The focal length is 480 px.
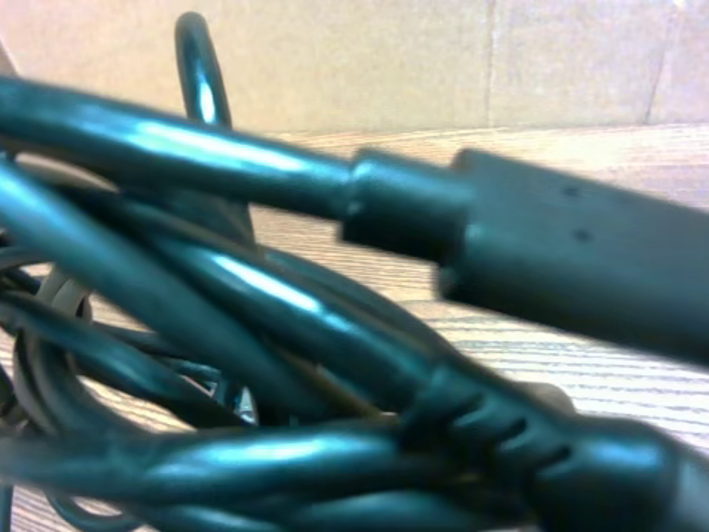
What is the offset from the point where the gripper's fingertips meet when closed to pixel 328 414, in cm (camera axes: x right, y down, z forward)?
(0.6, -1.2, -2.4)

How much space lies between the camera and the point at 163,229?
63 millimetres

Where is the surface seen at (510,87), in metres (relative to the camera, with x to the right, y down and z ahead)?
(0.157, -0.181, 0.502)

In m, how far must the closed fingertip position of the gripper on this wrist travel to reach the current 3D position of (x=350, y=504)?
0.035

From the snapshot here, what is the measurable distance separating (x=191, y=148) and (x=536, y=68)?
502mm

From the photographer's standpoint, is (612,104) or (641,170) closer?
(641,170)

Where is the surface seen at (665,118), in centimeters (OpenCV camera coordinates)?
(29.4, -14.0, 48.2)

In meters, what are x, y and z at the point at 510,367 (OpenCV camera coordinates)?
(0.095, 0.062, 0.305)

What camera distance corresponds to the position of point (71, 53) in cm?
60.5

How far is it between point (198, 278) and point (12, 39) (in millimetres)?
779

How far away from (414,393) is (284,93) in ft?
1.835

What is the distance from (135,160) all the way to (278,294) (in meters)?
0.025

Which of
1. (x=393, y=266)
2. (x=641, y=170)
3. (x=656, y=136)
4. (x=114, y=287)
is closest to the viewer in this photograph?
(x=114, y=287)

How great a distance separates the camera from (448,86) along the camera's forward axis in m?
0.515

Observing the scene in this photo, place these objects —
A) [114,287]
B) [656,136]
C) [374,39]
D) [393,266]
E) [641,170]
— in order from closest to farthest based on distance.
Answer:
1. [114,287]
2. [393,266]
3. [641,170]
4. [656,136]
5. [374,39]

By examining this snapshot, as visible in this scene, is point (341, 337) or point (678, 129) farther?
point (678, 129)

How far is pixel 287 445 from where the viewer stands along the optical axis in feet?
0.222

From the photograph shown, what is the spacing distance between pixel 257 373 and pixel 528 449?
0.119ft

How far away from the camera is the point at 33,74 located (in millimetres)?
645

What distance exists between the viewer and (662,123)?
47.6 centimetres

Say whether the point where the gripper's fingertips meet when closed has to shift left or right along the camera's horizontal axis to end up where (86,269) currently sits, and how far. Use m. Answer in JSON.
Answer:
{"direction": "left", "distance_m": 0.024}

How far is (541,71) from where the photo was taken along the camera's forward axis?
0.484 m

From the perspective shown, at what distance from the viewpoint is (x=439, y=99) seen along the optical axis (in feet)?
1.731

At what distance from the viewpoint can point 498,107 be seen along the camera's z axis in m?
0.517

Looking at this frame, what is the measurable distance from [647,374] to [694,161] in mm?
232

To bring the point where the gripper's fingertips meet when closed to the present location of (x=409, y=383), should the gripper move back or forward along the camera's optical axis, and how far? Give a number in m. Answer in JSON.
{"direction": "back", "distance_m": 0.030}

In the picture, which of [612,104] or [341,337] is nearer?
[341,337]
